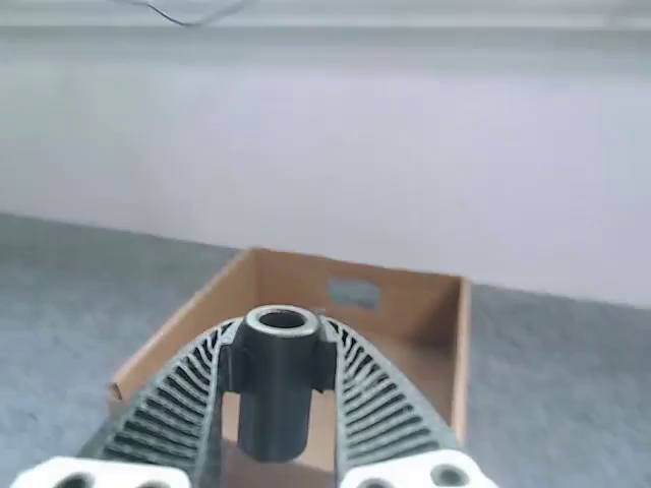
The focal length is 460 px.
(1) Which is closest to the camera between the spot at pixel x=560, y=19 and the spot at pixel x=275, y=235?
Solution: spot at pixel x=560, y=19
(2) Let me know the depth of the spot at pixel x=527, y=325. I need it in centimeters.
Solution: 42.2
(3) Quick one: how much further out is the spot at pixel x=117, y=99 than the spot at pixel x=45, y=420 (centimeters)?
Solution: 19.2
